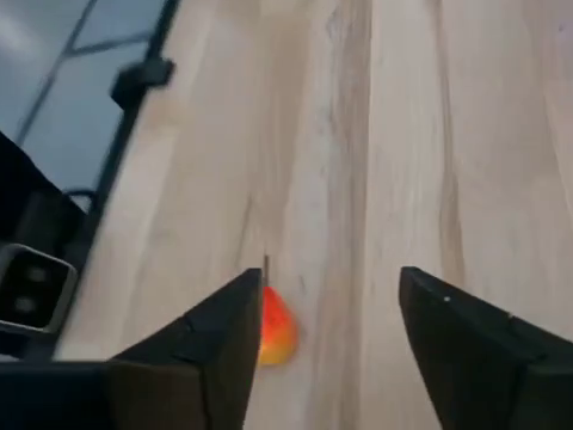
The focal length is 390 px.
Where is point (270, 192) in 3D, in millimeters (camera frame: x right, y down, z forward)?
(-10, -13, 235)

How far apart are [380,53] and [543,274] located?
0.170m

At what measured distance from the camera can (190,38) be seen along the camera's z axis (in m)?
0.339

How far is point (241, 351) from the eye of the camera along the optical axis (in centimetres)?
8.0

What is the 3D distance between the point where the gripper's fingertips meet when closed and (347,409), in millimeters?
91

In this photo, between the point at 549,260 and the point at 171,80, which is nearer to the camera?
the point at 549,260

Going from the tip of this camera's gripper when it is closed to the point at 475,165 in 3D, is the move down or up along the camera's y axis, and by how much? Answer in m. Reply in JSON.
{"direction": "up", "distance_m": 0.045}

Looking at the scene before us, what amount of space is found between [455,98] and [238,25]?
19.6cm

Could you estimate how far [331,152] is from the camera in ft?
0.766

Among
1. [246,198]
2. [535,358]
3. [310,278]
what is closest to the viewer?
[535,358]

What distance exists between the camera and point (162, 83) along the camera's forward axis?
1.042 feet

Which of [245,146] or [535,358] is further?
[245,146]

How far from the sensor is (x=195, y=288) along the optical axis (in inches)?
8.78

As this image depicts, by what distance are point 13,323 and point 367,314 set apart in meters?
0.193

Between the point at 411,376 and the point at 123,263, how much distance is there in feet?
0.606

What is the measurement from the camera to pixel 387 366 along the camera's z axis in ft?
0.562

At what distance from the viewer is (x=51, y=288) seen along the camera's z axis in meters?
0.235

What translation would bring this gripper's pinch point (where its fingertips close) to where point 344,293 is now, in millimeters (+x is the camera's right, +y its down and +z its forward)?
(17, 20, 83)

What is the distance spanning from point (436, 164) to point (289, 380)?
13.5cm

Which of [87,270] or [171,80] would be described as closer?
[87,270]

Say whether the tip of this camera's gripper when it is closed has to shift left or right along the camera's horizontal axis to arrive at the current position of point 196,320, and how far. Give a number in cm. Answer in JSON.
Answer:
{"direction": "left", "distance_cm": 2.9}

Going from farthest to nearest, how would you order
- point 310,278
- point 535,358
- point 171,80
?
point 171,80
point 310,278
point 535,358

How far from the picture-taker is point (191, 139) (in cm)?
28.0

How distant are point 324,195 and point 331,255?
0.037 metres

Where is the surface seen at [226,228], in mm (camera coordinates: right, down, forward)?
(-36, 8, 234)

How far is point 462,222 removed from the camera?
188 mm

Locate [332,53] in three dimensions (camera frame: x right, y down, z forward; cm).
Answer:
(3.3, -11.5, 27.2)
